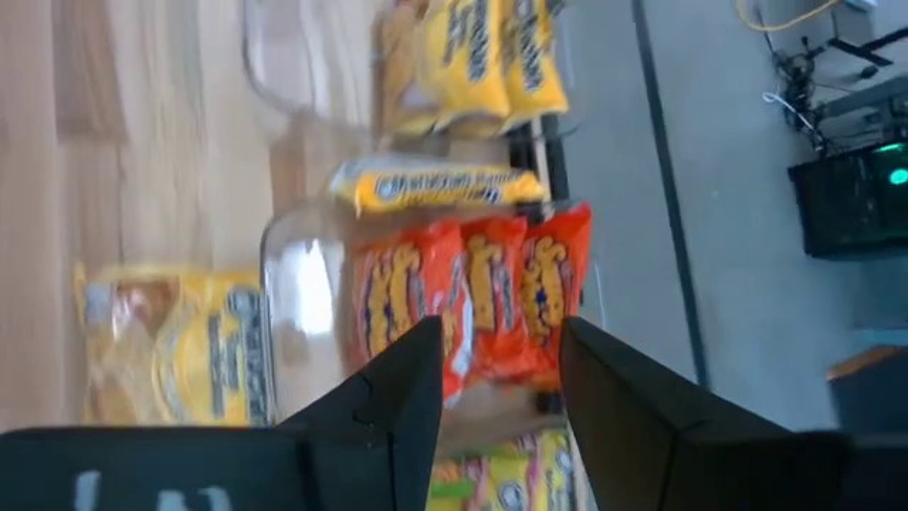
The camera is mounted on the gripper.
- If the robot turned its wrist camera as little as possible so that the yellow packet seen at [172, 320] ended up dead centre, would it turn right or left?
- Left
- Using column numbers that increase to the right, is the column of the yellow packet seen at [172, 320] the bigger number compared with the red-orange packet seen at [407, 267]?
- No
